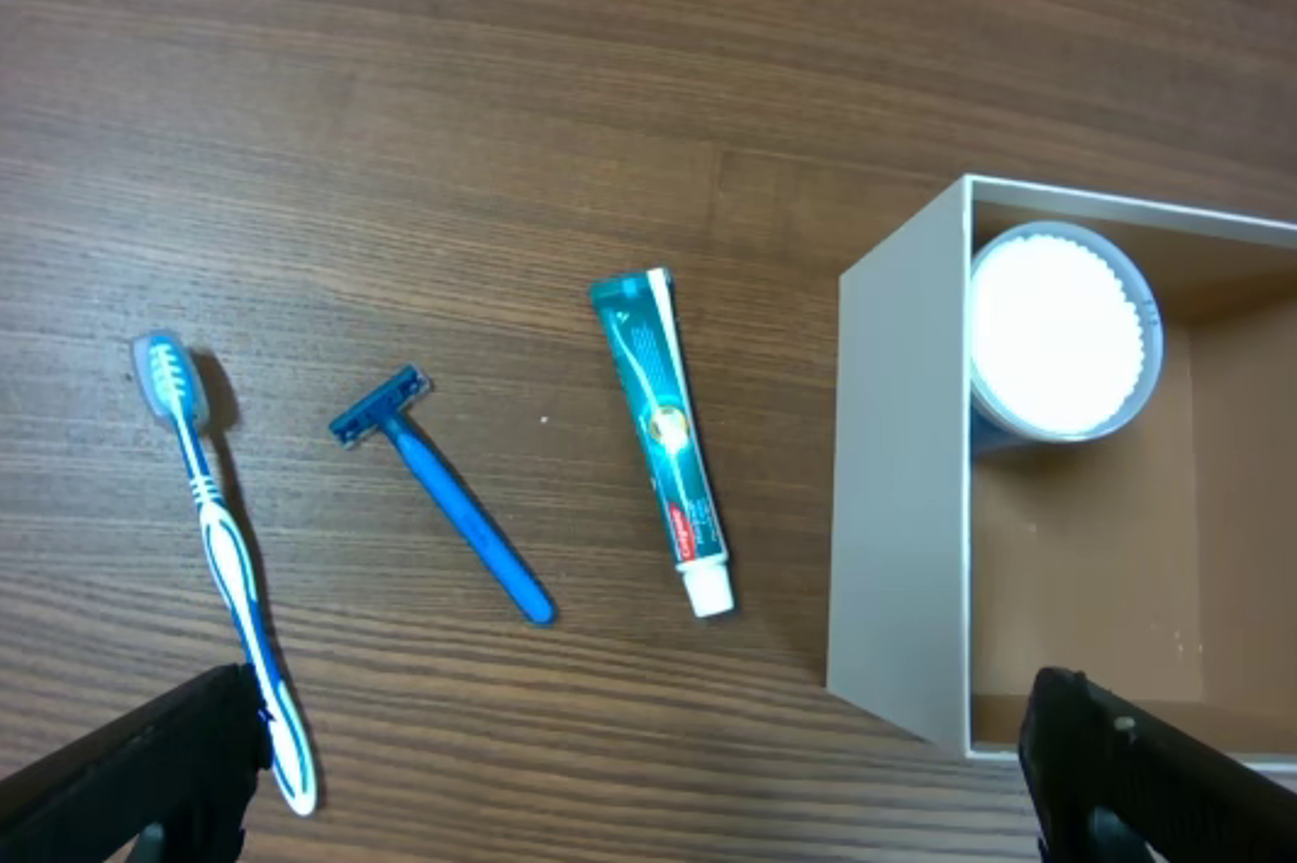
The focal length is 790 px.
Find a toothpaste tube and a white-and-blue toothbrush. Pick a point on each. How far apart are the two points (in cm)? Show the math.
Toothpaste tube: at (632, 301), depth ≈ 33.2 cm
White-and-blue toothbrush: at (167, 374), depth ≈ 28.5 cm
Gap across the image ≈ 17.2 cm
Depth gap = 33.2 - 28.5 = 4.7 cm
Total distance = √(gap across the image² + depth gap²) = √(17.2² + 4.7²) = 17.8 cm
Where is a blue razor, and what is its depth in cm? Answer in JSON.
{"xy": [371, 415], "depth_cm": 30.7}
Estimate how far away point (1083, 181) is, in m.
0.39
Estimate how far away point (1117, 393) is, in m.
0.28
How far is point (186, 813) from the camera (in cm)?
8.1
